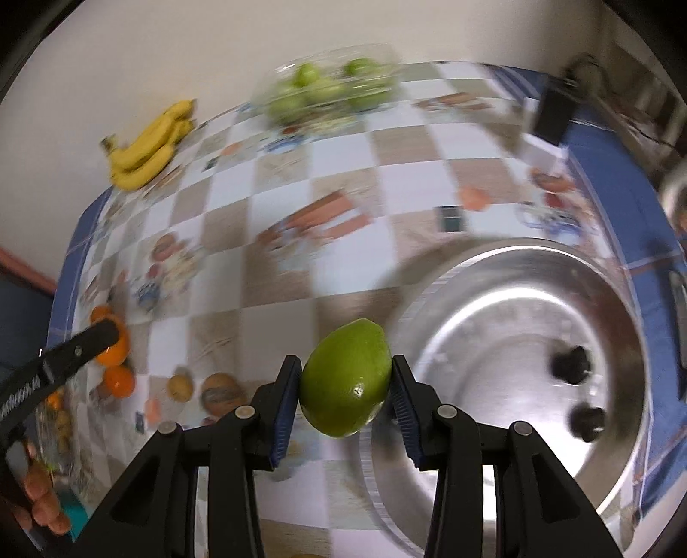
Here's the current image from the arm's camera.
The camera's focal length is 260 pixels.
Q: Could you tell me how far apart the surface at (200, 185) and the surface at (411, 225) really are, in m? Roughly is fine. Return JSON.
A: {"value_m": 0.27}
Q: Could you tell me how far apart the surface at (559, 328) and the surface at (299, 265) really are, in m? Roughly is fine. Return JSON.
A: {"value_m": 0.22}
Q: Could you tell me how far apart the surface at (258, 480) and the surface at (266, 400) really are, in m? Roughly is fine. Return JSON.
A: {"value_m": 0.14}
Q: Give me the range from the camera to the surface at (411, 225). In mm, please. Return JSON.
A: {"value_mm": 203}
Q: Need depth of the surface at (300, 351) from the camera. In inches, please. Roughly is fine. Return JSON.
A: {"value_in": 8}
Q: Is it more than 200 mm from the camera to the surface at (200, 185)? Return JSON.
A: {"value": true}
